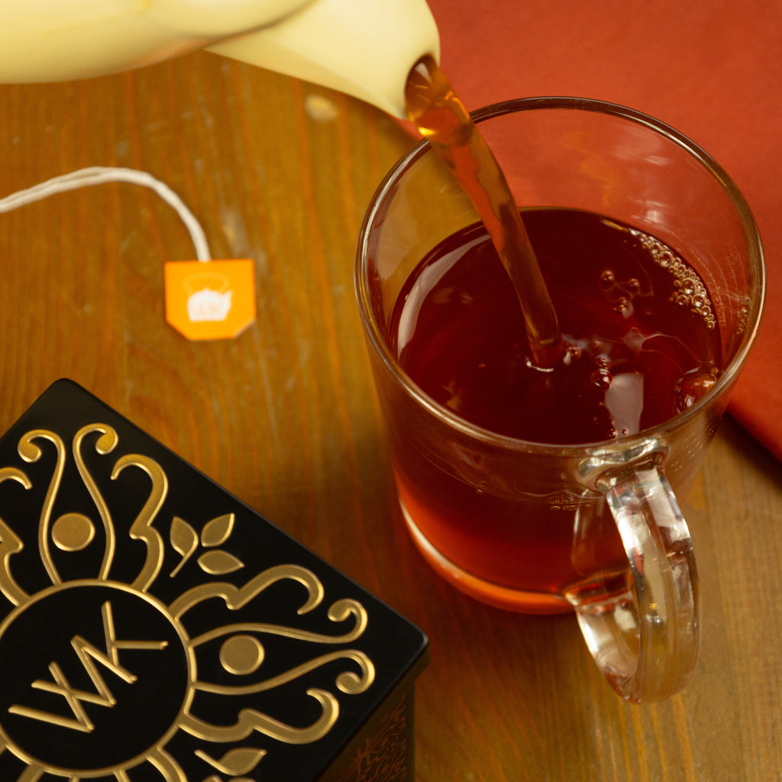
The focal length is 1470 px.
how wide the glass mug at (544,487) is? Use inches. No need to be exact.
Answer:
Best guess: 3 inches.
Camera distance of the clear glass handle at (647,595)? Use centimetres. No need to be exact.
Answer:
That's 29 centimetres.
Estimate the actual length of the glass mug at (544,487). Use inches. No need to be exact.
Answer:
close to 5 inches
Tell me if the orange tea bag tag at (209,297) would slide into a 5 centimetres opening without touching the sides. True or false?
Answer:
True
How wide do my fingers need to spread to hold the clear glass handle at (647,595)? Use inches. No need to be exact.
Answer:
Best guess: 1 inch.
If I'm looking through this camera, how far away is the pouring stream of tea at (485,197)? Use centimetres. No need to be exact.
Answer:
It's about 31 centimetres away.
